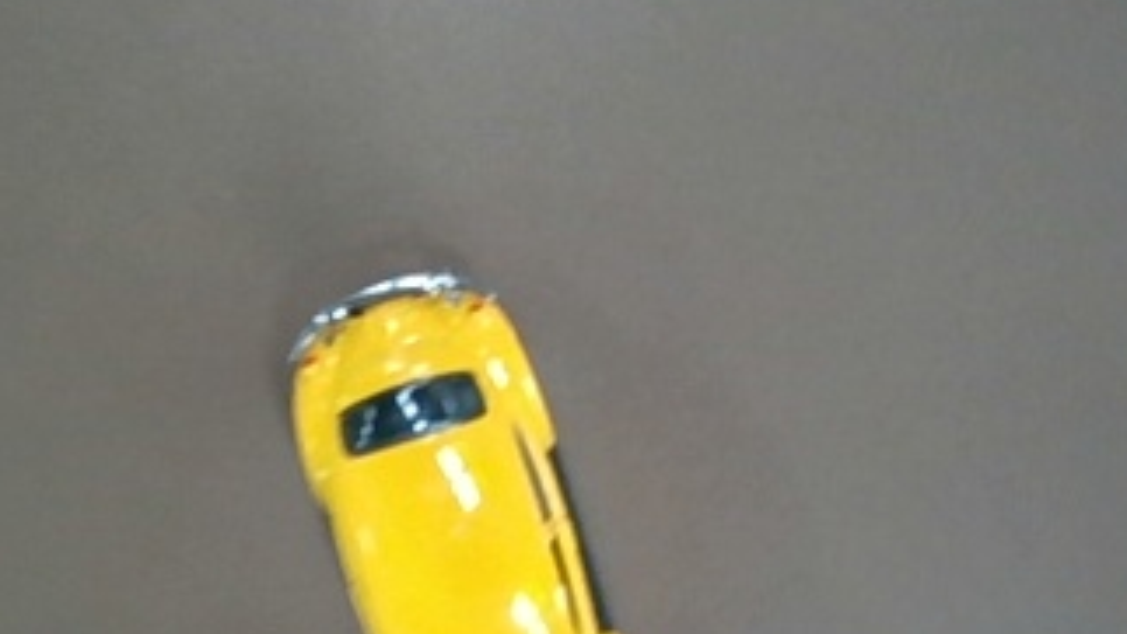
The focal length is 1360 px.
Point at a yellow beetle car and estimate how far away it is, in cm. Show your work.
Location: (418, 404)
Edge pixels: (351, 593), (574, 522)
Span in pixels = sqrt((574 - 351)^2 + (593 - 522)^2) = 234 px
Real span ≈ 4.3 cm
Distance from the camera = focal length * real span / span in pixels = 1360 * 4.3 / 234 = 25.0 cm
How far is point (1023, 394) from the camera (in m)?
0.263
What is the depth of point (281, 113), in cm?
26.0
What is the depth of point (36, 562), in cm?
27.0
